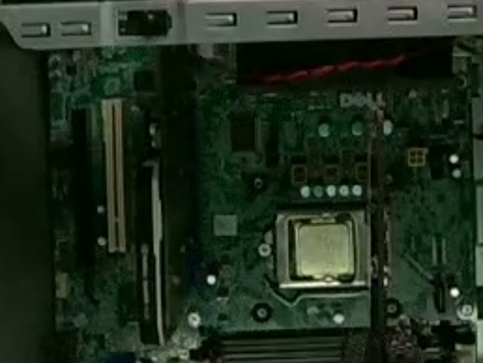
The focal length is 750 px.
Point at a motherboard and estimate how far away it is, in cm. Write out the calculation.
Position in the image: (221, 195)
Edges: (54, 261), (475, 257)
Apparent size = √((475 − 54)² + (261 − 257)²) = 421 px
Real size ≈ 24.2 cm
Depth = focal length × real size ÷ apparent size = 750 × 24.2 ÷ 421 = 43.1 cm
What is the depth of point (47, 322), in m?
0.41
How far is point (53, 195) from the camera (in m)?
0.42
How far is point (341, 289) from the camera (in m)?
0.42
